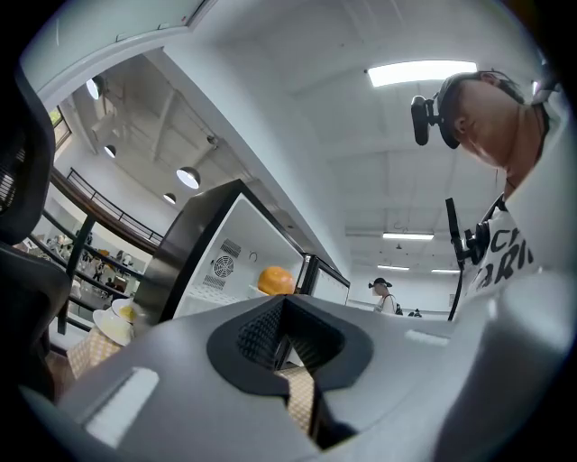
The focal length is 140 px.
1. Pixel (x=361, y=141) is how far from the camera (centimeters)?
From the lens, pixel (x=361, y=141) is about 202.1 centimeters away.
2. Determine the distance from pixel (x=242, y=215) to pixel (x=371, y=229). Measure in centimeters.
The distance from pixel (x=242, y=215) to pixel (x=371, y=229) is 447.7 centimeters.
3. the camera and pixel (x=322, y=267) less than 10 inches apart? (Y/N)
N.
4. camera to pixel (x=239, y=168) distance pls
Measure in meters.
The camera is separated from pixel (x=239, y=168) by 3.101 meters.
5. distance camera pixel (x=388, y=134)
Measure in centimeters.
Relative to the camera, pixel (x=388, y=134) sits at a depth of 173.4 centimeters.
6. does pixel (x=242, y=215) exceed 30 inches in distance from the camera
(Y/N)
N.
